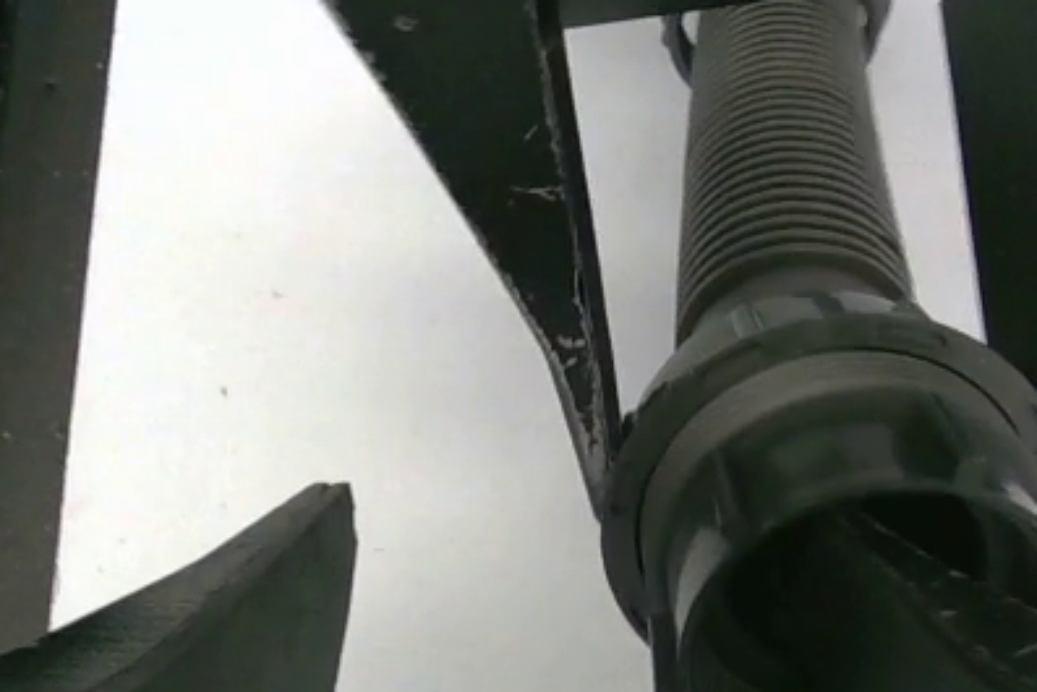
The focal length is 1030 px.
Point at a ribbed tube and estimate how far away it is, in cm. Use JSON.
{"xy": [784, 178], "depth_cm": 18.5}
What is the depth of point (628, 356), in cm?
33.9
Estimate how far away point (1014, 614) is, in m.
0.10
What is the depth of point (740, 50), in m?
0.23
